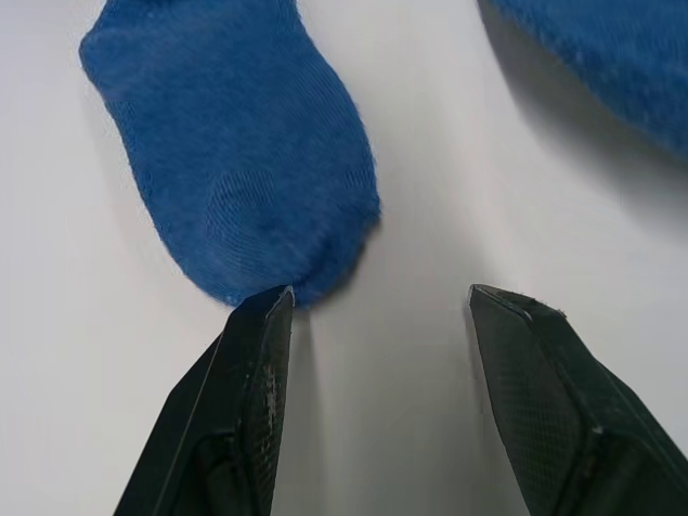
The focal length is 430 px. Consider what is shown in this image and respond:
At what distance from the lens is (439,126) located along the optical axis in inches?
5.19

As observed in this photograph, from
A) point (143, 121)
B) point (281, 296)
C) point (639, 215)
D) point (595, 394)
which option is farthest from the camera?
point (143, 121)

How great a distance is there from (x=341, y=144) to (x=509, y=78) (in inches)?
2.35

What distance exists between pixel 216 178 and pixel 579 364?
95 mm

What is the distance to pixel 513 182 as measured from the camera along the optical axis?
12.0cm

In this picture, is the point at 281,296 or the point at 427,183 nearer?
the point at 281,296

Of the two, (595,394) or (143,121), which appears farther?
(143,121)

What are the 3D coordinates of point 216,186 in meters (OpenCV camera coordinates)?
(-0.034, -0.019, 0.115)

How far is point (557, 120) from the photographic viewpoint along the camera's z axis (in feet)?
0.393

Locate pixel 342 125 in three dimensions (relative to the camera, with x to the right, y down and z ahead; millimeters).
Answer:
(0, -36, 115)

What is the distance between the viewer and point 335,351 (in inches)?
4.61

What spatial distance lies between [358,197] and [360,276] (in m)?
0.022

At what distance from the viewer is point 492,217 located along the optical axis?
0.118 m

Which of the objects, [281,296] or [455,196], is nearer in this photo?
[281,296]

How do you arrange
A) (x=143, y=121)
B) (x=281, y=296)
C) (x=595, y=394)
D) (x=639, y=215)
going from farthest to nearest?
(x=143, y=121) > (x=639, y=215) > (x=281, y=296) > (x=595, y=394)

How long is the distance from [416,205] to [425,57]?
56 mm

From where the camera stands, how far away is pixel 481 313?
93 millimetres

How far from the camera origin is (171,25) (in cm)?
13.7

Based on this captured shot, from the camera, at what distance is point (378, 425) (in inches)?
4.28

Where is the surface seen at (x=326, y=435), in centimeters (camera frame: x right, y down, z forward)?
(-0.5, 4.7, 11.3)

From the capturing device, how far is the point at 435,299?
114 millimetres

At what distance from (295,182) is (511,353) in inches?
2.59
